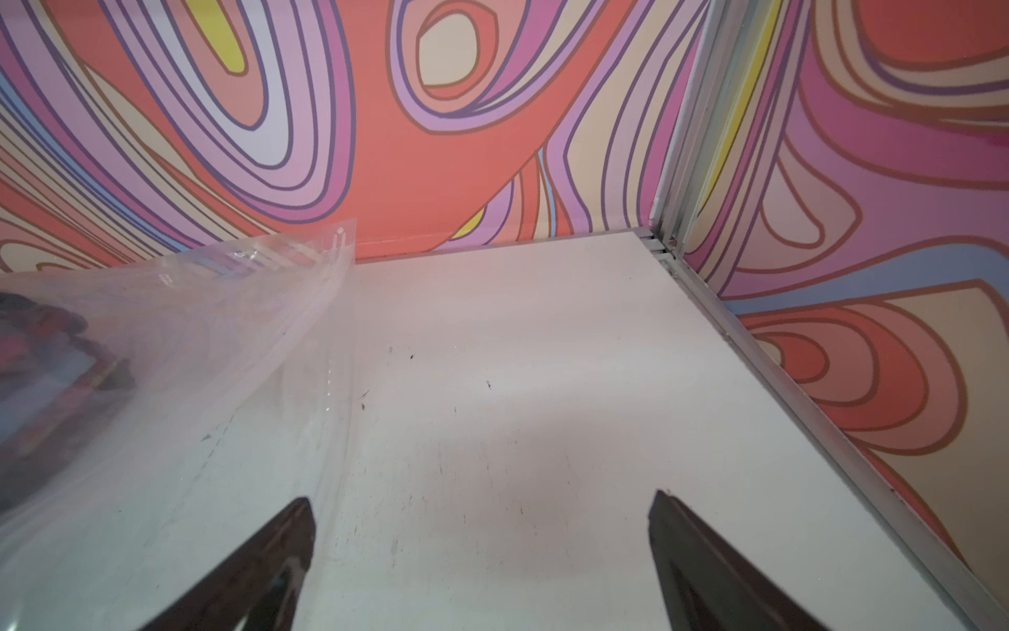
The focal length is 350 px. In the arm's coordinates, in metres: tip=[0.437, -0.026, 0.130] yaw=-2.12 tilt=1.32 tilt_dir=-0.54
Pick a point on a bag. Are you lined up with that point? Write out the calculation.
Bag: pixel (191, 328)
Spot straight below the gripper: (496, 626)
Error right in the image: about -0.288 m
Error up in the image: about 0.202 m
Image right, in the arm's axes = (cos(yaw), sin(yaw)) = (cos(-2.12), sin(-2.12)) = (-0.522, -0.853)
Image up, in the arm's axes = (-sin(yaw), cos(yaw)) = (0.853, -0.522)
Move = error right * image right + error up * image up = -0.288 * (-0.522, -0.853) + 0.202 * (0.853, -0.522) = (0.323, 0.140) m
Goal = tip + move = (0.437, -0.026) + (0.323, 0.140) = (0.760, 0.114) m
Distance to move = sqrt(0.323^2 + 0.140^2) = 0.352 m
Lined up (within 0.02 m)? 0.352 >= 0.02, so no
